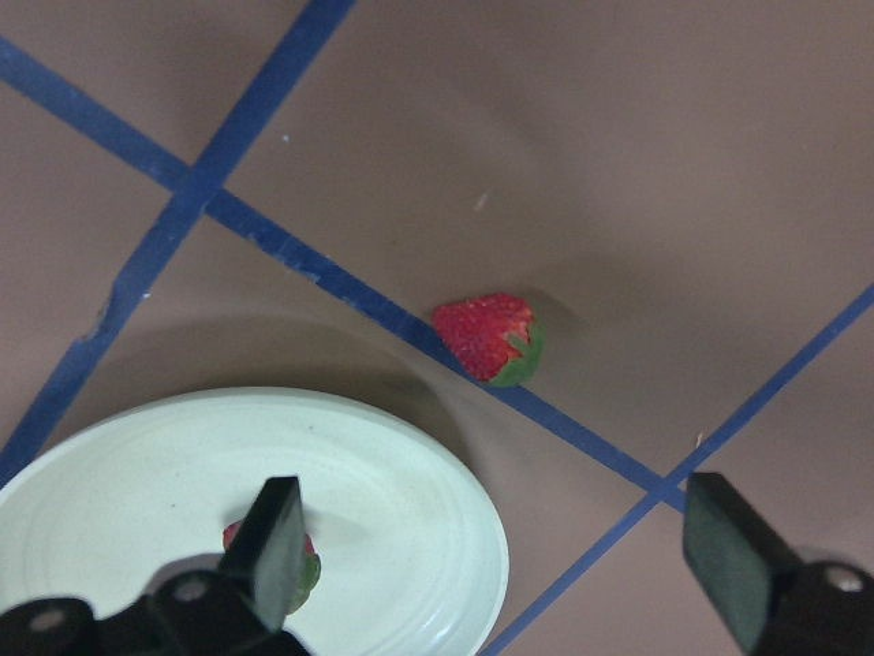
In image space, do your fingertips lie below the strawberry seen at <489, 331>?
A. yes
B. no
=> A
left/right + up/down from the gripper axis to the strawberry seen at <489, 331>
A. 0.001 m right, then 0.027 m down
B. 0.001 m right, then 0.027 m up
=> B
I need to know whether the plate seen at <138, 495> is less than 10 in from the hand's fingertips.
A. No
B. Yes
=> B
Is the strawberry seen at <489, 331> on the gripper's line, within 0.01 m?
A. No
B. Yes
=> A
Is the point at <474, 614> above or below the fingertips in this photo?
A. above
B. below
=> B
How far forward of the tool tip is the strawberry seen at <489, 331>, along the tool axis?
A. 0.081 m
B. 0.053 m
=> B
